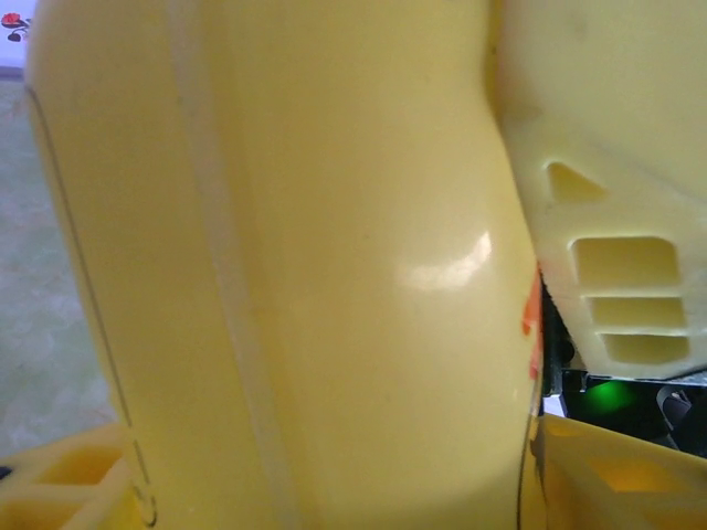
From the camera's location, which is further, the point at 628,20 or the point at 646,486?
the point at 646,486

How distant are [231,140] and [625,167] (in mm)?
37

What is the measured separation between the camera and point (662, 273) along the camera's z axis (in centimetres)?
5.0

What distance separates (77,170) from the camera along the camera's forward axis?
42mm

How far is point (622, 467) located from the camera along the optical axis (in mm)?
70

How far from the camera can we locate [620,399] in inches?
7.32

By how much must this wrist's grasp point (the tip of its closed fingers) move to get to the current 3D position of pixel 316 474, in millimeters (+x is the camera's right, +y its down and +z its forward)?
(-5, -7, -48)

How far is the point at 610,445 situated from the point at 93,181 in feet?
0.274

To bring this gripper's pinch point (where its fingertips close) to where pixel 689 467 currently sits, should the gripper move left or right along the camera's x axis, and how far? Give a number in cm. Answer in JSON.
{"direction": "right", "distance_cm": 4.9}

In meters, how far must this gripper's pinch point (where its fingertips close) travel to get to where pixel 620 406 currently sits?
0.148

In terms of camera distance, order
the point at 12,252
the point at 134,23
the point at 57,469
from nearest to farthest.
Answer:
1. the point at 134,23
2. the point at 57,469
3. the point at 12,252

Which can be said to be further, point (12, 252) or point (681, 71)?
point (12, 252)

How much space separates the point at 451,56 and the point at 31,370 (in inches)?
16.98

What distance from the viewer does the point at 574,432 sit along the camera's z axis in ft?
0.251

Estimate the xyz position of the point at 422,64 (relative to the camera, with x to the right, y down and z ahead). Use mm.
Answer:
(6, -18, 40)

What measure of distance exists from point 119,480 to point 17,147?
541 millimetres

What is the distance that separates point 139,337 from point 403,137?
34 mm

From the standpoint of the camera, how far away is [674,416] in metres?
0.178

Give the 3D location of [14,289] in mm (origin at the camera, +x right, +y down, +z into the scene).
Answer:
(-300, 22, 380)

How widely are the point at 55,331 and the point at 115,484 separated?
39.9cm

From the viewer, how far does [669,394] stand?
0.184m

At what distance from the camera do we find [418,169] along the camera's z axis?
0.042m

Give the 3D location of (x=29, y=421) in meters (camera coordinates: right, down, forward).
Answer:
(-0.252, 0.122, 0.334)

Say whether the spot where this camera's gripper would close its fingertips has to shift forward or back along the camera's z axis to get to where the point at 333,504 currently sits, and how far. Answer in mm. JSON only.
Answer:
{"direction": "back", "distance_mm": 47}

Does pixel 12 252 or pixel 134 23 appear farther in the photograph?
pixel 12 252

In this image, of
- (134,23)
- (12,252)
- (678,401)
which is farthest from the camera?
(12,252)

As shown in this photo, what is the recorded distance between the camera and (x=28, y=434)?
0.329 m
